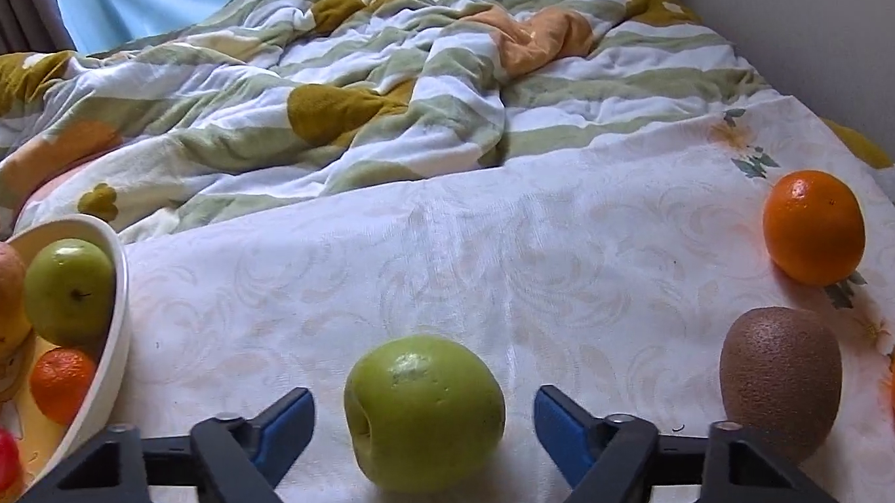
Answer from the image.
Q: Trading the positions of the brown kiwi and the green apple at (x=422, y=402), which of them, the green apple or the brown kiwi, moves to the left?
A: The brown kiwi.
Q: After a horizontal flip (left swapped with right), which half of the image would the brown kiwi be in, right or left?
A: Left.
